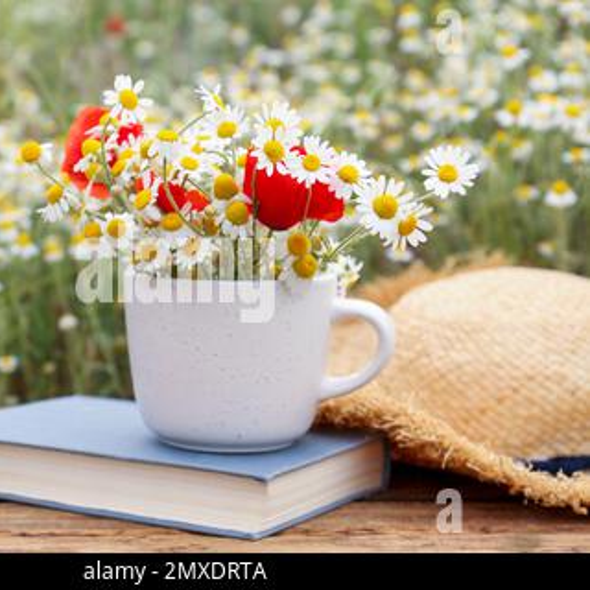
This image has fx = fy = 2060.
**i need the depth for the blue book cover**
0.976 meters

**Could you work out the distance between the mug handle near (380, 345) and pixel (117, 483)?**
0.142 meters

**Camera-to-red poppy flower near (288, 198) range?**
0.912 meters

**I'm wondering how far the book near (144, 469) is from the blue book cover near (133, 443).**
0.033 meters

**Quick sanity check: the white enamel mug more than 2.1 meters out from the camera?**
no

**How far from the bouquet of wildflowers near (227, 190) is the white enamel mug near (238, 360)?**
0.083 meters

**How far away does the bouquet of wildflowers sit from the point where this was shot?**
0.911 meters

